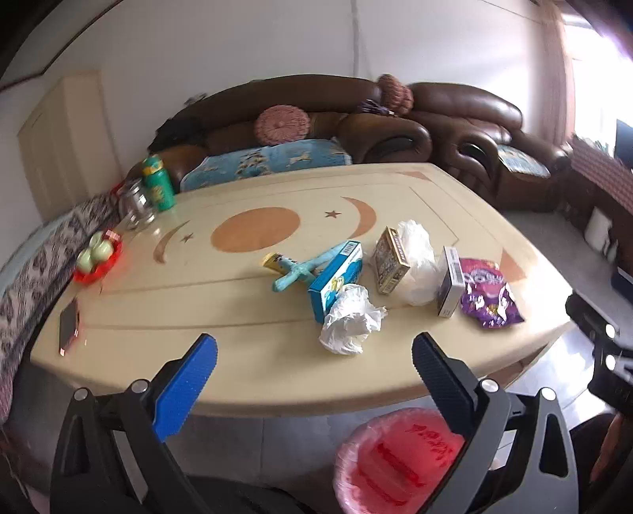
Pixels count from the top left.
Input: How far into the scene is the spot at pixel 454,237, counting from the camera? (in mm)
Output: 441
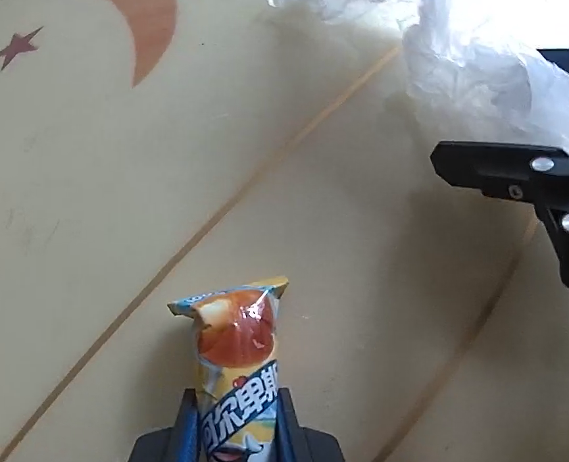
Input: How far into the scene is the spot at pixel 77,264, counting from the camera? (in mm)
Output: 141
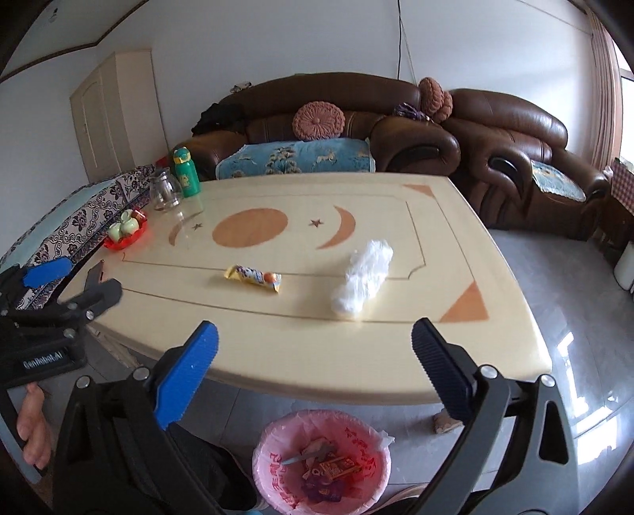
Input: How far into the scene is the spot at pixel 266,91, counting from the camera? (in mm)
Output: 1580
